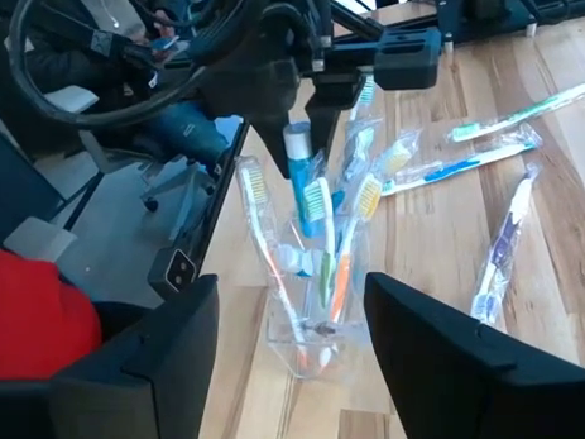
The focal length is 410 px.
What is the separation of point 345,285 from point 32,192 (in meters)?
2.27

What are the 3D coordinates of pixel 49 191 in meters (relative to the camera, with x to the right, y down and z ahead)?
(-1.358, -0.156, 2.174)

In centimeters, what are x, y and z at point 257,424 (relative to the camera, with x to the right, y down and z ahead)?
(-3.1, 17.8, 35.4)

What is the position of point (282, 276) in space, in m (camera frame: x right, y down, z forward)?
(-0.009, 0.047, 0.342)

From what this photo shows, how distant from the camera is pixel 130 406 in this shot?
1.92 inches

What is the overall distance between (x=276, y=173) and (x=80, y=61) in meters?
0.97

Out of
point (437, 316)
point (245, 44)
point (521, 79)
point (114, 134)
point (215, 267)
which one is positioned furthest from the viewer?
point (114, 134)

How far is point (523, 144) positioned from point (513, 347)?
0.46 meters

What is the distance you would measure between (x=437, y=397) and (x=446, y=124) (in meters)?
0.51

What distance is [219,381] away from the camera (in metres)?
0.39

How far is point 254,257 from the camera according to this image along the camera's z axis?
18.87 inches

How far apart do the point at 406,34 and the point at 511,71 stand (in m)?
0.40

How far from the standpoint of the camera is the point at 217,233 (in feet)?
1.71

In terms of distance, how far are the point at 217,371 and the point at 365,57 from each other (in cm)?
31.0

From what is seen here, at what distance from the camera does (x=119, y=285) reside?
168.1cm

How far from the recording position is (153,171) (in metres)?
1.44

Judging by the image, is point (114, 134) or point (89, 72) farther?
point (114, 134)

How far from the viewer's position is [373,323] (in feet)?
0.33

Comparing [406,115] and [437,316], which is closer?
[437,316]

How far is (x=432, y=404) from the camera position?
0.08 metres

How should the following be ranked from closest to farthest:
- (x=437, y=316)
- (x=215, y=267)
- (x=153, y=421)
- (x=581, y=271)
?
(x=153, y=421) → (x=437, y=316) → (x=581, y=271) → (x=215, y=267)

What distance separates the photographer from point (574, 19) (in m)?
0.59
